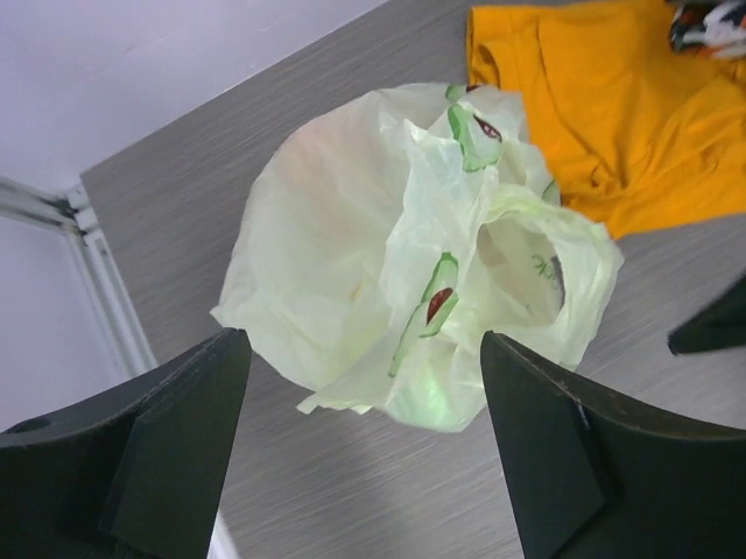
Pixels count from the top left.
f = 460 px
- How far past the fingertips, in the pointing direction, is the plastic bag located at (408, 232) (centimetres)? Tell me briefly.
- 5.2 cm or so.
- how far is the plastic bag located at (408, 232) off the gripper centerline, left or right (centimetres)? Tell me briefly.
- About 1.8 cm right, I think.
